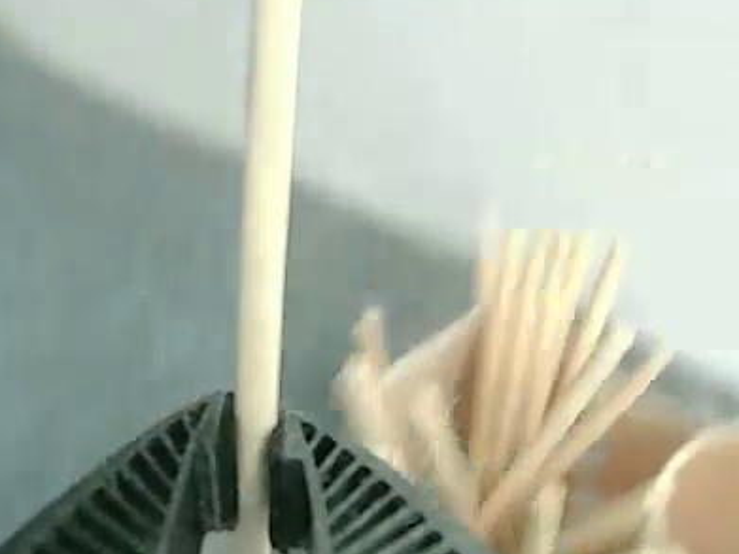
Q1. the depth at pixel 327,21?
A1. 48.8 centimetres

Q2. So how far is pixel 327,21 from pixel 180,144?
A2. 15.2 centimetres

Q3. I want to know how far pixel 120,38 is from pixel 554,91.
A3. 31.2 centimetres

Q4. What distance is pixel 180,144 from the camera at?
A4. 58.1 centimetres

